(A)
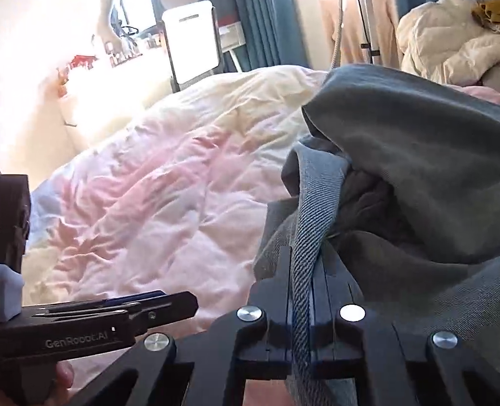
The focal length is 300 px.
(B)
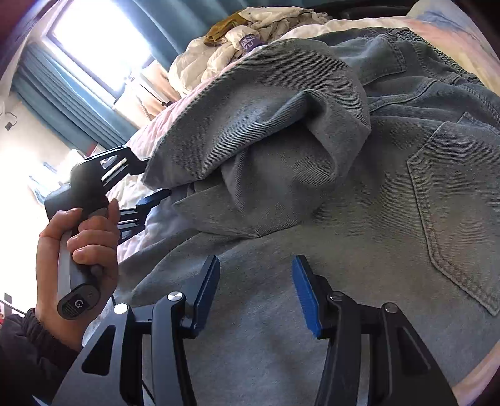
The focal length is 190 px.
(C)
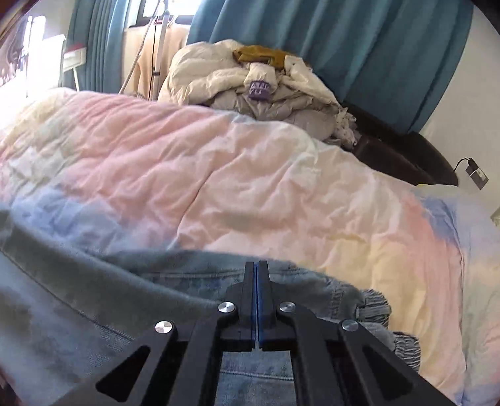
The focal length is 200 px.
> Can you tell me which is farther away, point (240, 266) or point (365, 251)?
The more distant is point (365, 251).
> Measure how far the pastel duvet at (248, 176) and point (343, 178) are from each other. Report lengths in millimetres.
Close to 187 mm.
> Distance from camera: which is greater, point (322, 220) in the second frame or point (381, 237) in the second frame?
Looks like point (322, 220) in the second frame.
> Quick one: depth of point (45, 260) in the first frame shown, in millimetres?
364 mm, roughly.
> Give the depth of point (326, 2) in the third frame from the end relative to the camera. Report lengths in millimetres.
Roughly 1219 mm.
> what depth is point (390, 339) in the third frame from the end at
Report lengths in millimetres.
I'd say 67 mm.
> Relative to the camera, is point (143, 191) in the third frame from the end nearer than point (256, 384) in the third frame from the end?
nope
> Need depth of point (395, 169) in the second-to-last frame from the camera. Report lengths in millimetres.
About 113 mm from the camera.
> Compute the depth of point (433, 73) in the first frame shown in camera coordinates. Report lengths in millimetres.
Around 754 mm.
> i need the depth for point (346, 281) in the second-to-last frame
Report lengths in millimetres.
Maybe 106 mm.
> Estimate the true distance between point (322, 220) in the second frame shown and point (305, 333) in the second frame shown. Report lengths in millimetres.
About 78 mm apart.
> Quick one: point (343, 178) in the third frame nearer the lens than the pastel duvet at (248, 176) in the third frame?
nope
